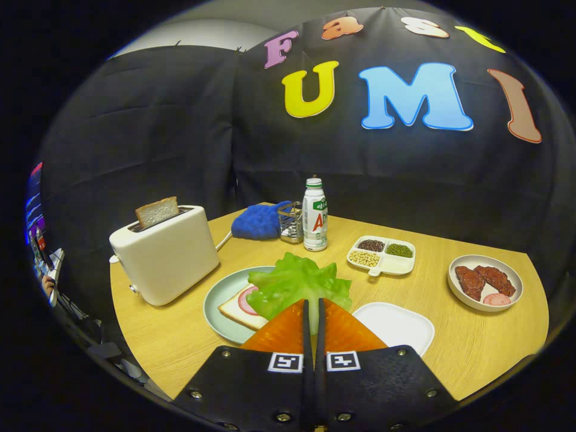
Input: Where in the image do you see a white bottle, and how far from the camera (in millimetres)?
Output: 315,216, 480 millimetres
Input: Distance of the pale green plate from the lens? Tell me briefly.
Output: It's about 350 millimetres away.
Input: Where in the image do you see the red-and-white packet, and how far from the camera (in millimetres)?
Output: This photo doesn't show any red-and-white packet.
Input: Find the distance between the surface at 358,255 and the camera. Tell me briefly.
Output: Roughly 439 millimetres from the viewpoint.
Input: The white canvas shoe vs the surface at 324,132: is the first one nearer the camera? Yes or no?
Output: I don't see a white canvas shoe.
